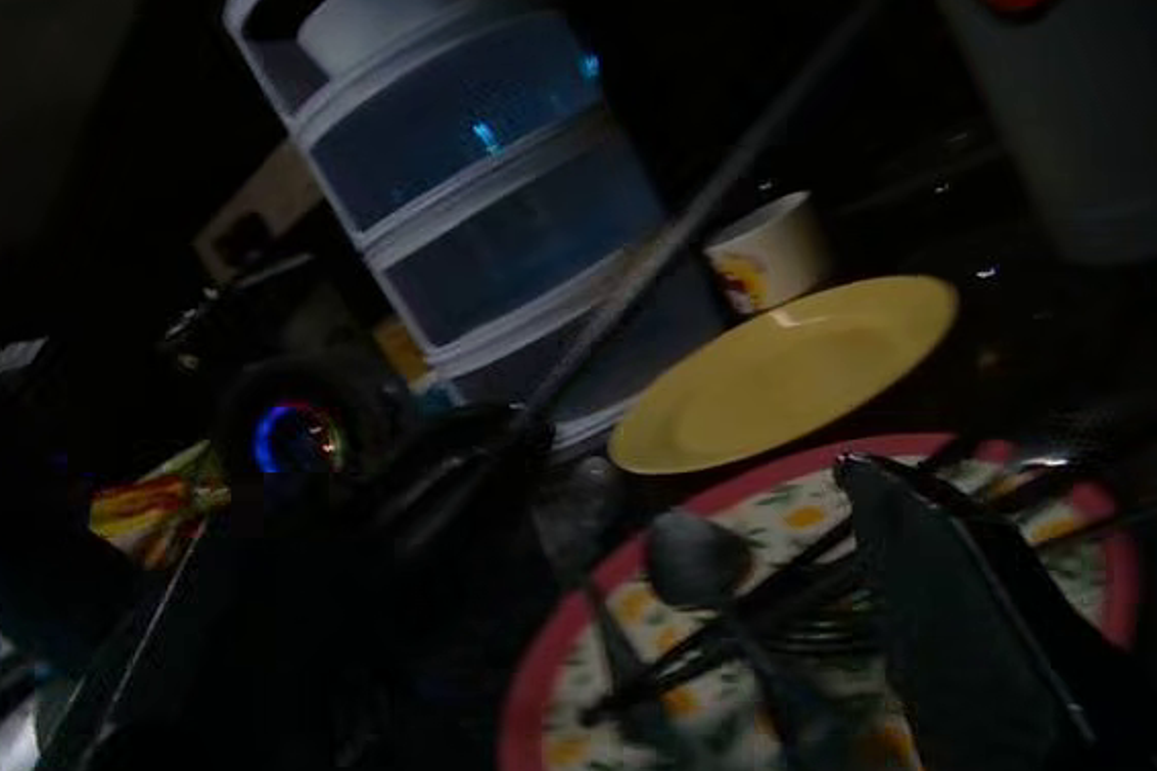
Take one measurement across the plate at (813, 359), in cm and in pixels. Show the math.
True size ≈ 20.8 cm
Edge pixels: (613, 460), (952, 291)
Apparent size = √((952 - 613)² + (460 - 291)²) = 379 px
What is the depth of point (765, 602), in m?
0.29
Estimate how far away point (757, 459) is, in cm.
41.7
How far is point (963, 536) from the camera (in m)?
0.08
